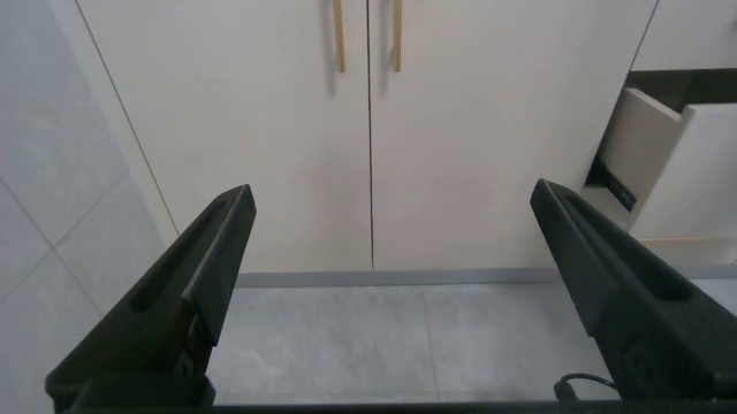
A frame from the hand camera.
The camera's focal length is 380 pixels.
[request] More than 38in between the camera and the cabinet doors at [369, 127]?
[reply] No
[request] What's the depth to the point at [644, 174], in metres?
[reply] 0.576
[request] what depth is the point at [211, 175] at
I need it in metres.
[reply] 0.697
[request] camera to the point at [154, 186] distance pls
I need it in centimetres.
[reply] 71.0
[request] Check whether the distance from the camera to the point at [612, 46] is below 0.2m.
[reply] No
